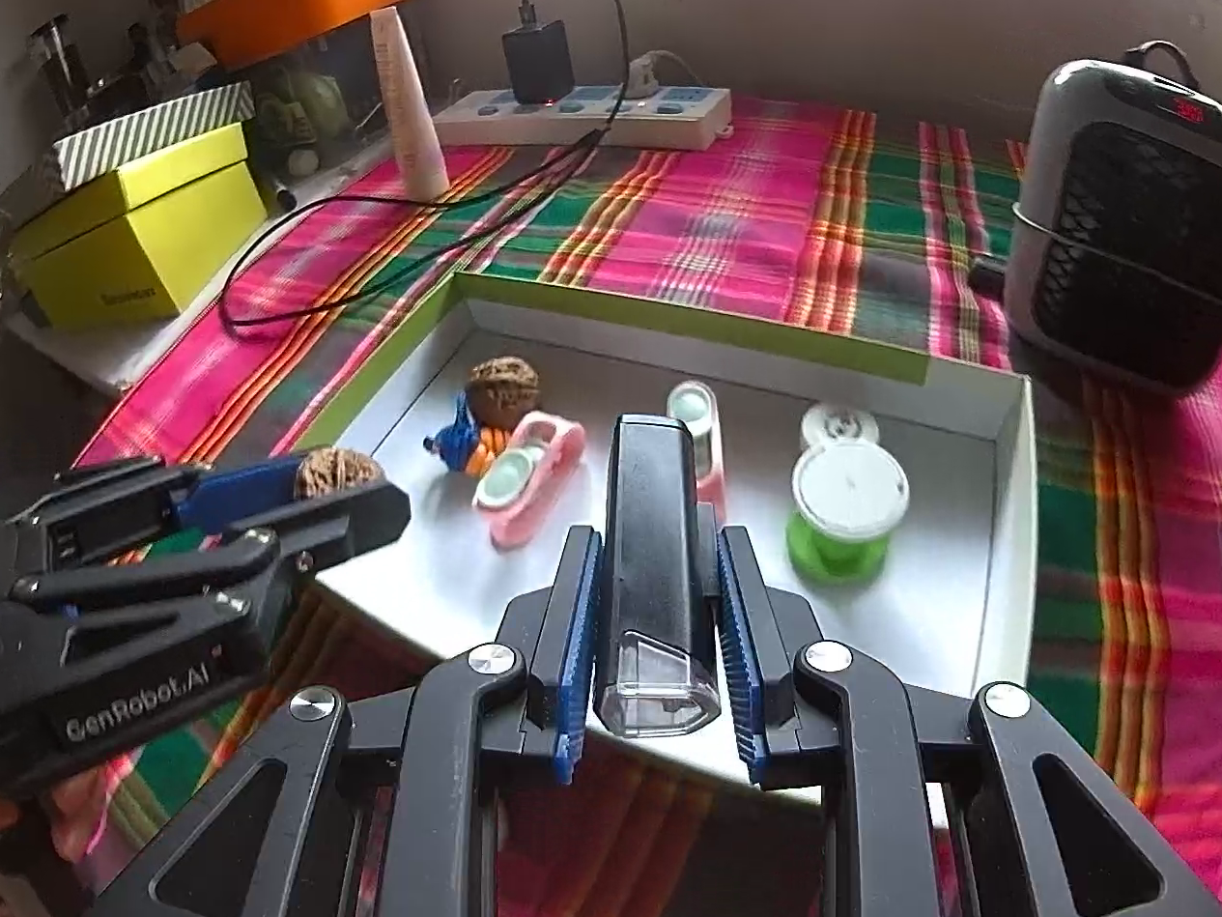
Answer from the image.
Q: In this image, is the black bar at pixel (653, 550) narrower than 4.1 centimeters? (yes/no)
A: yes
Q: In the actual world, the black bar at pixel (653, 550) is how far from the tray at pixel (1008, 521) (centimeters)?
A: 12.6
Q: which is nearer, the black bar at pixel (653, 550) or the tray at pixel (1008, 521)
A: black bar
